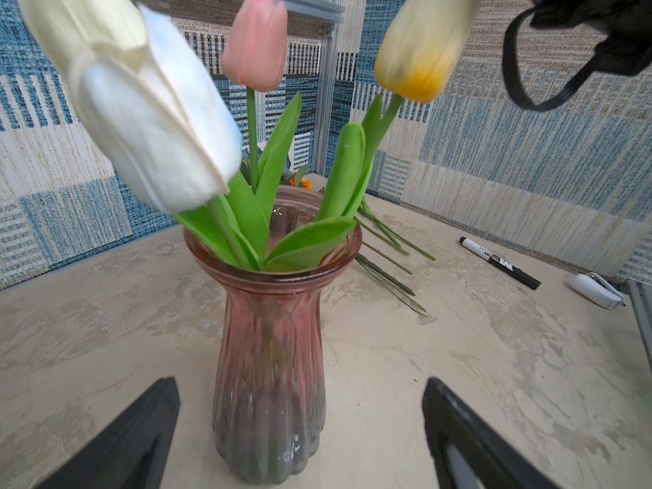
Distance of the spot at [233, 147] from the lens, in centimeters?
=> 7.6cm
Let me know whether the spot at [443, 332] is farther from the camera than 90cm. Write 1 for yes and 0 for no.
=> 0
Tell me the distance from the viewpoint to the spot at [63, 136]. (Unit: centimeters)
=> 35.6cm
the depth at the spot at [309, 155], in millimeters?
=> 865mm
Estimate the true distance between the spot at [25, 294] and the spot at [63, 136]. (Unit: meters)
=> 0.213m
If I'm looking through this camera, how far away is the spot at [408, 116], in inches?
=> 27.1in
